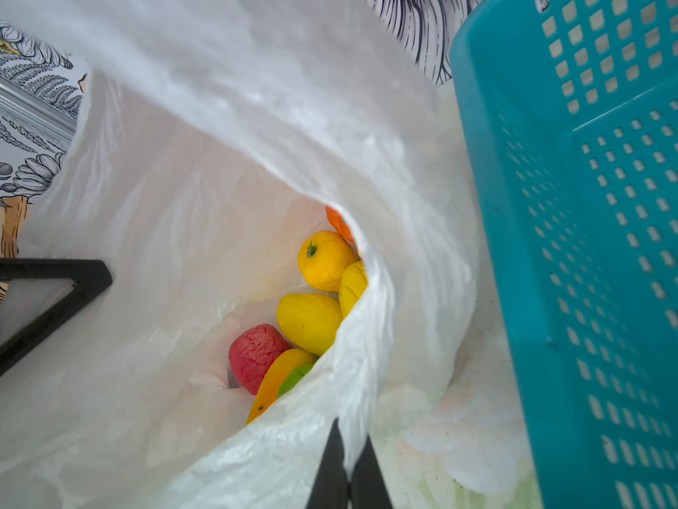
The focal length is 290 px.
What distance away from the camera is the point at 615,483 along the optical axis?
0.253 ft

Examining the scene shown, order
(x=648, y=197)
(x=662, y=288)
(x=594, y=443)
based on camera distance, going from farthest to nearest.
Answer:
(x=648, y=197), (x=662, y=288), (x=594, y=443)

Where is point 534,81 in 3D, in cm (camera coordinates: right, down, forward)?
(13.7, -11.2, 19.8)

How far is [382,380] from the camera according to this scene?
90 millimetres

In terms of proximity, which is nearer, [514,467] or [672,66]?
[514,467]

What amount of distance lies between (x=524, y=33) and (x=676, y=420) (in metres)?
0.22

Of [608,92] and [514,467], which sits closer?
[514,467]

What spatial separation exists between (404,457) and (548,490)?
0.489ft

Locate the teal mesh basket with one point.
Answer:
(609, 221)

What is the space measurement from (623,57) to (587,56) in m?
0.02

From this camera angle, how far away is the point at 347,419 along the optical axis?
0.08 metres

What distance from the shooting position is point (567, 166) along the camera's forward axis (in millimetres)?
206

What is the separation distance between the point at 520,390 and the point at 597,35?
0.714ft

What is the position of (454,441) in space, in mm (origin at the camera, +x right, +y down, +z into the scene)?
(78, 118, 186)

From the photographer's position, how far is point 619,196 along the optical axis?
17.6 cm

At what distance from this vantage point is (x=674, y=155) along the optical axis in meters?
0.17

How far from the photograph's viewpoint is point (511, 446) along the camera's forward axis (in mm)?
164

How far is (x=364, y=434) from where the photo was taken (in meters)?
0.08
